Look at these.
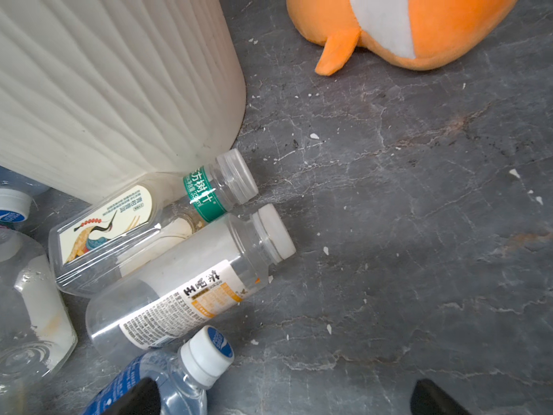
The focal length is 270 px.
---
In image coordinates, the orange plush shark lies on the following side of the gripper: right.
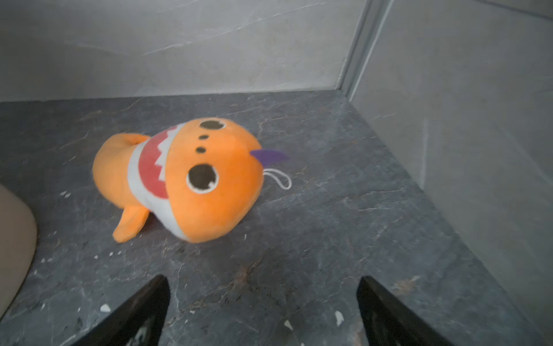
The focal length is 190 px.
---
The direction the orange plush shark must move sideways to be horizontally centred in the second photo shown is right.
